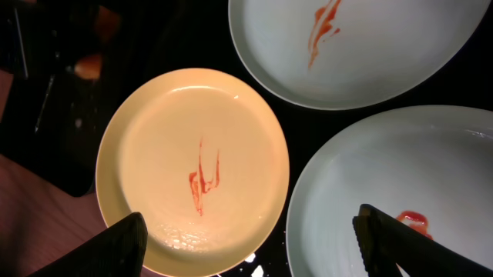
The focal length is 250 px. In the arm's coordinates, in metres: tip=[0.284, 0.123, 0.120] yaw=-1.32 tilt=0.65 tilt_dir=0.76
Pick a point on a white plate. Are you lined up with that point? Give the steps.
White plate: at (401, 37)
Where the gripper would land, going straight down: (292, 199)
Gap right in the picture ≈ 0.083 m
Gap up in the picture ≈ 0.119 m
Picture right, in the arm's axes = (cos(yaw), sin(yaw)) = (cos(-1.32), sin(-1.32)) = (0.248, -0.969)
Picture up, in the arm's axes = (-sin(yaw), cos(yaw)) = (0.969, 0.248)
Move = gap right * picture right + gap up * picture up = 0.083 * (0.248, -0.969) + 0.119 * (0.969, 0.248) = (0.136, -0.051) m
Target = tip + move = (0.284, 0.123) + (0.136, -0.051) = (0.420, 0.072) m
Distance to move = sqrt(0.136^2 + (-0.051)^2) = 0.145 m
Lined up (within 0.02 m)? 0.145 >= 0.02, so no
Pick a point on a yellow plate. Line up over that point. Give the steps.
Yellow plate: at (192, 168)
Where the gripper would land, going straight down: (292, 199)
Gap right in the picture ≈ -0.096 m
Gap up in the picture ≈ 0.024 m
Picture right, in the arm's axes = (cos(yaw), sin(yaw)) = (cos(-1.32), sin(-1.32)) = (0.248, -0.969)
Picture up, in the arm's axes = (-sin(yaw), cos(yaw)) = (0.969, 0.248)
Move = gap right * picture right + gap up * picture up = -0.096 * (0.248, -0.969) + 0.024 * (0.969, 0.248) = (-0.001, 0.099) m
Target = tip + move = (0.284, 0.123) + (-0.001, 0.099) = (0.283, 0.222) m
Distance to move = sqrt((-0.001)^2 + 0.099^2) = 0.099 m
Lined up before moving (within 0.02 m)? 0.099 >= 0.02, so no
